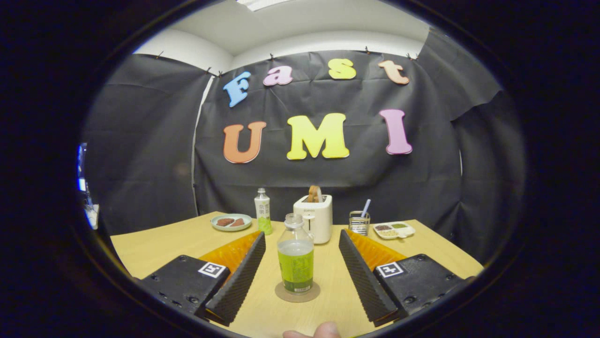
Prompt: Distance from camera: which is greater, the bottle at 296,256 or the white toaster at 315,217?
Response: white toaster

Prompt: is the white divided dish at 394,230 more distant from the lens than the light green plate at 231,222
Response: No.

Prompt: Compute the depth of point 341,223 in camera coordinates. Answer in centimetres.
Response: 72.7

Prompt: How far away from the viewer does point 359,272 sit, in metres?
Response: 0.078

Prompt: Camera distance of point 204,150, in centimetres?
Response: 93.5

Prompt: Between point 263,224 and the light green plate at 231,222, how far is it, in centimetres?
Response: 23.1

